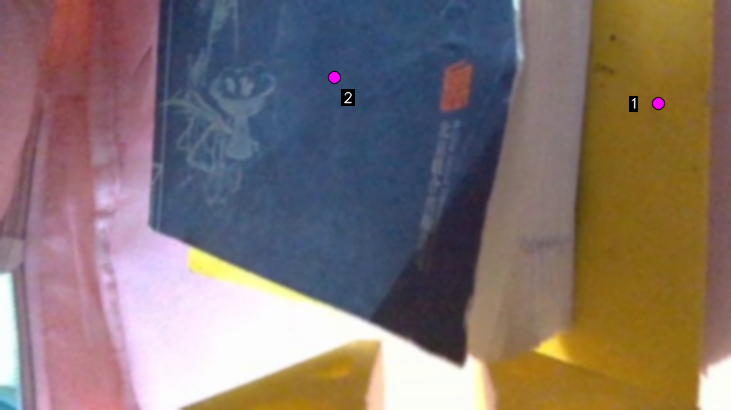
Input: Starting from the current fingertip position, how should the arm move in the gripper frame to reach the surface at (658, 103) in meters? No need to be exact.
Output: The move that takes the tool tip to the surface at (658, 103), in its own frame, is 0.04 metres right, 0.04 metres up and 0.02 metres forward.
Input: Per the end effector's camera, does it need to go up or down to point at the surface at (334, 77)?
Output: To point right at the surface at (334, 77), the image-frame shift for the gripper is up.
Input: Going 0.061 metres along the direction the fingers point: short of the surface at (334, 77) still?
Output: nope
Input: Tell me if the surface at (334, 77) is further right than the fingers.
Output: nope
